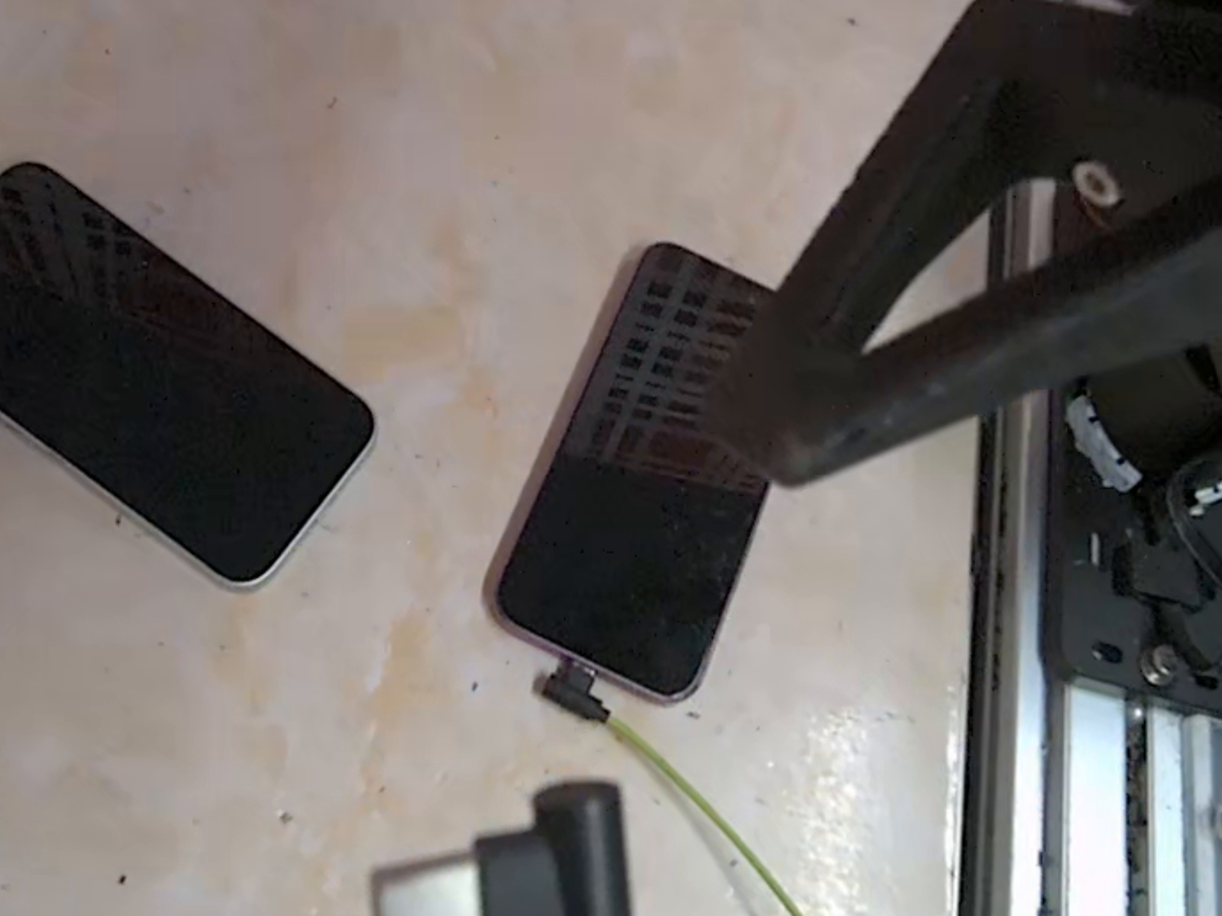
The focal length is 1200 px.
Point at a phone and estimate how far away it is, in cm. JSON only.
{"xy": [34, 301], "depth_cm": 37.7}
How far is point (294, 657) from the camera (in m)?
0.359
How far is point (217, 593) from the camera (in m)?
0.362
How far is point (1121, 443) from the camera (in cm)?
41.2
